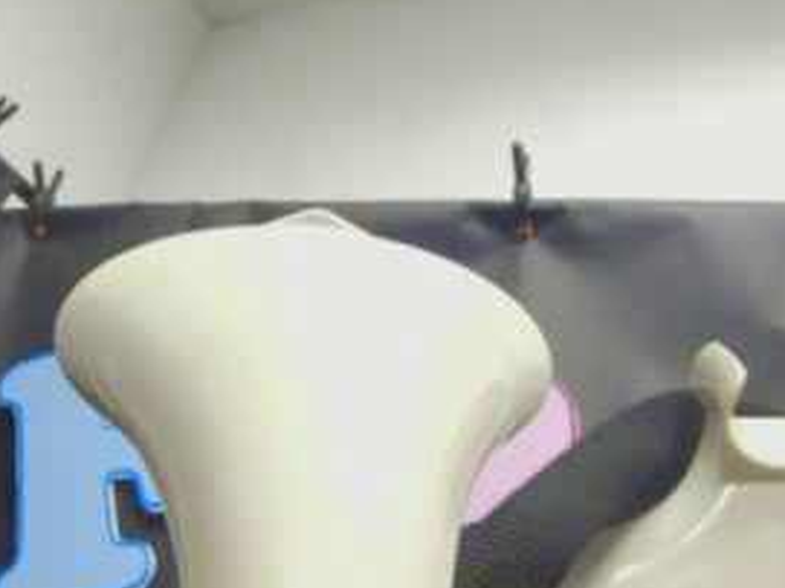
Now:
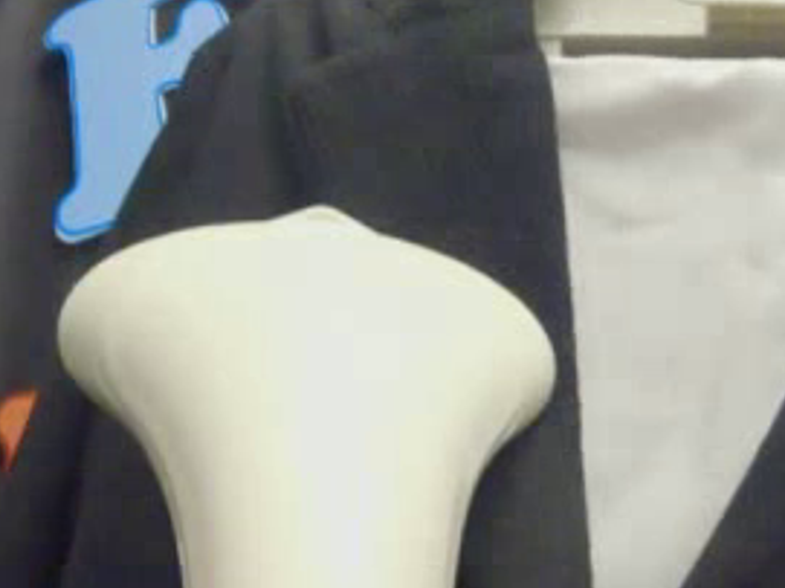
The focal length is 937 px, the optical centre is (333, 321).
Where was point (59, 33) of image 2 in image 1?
[10, 388]
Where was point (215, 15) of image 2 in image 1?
hidden
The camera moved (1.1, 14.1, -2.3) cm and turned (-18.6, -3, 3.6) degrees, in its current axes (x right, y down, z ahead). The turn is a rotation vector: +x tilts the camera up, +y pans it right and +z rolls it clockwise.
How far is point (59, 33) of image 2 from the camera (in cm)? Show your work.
In image 1: (10, 388)
Lens distortion: too large to triangulate
Depth ≈ 94.5 cm
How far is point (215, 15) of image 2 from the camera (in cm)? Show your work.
In image 1: hidden, so can't triangulate
Depth ≈ 87.2 cm
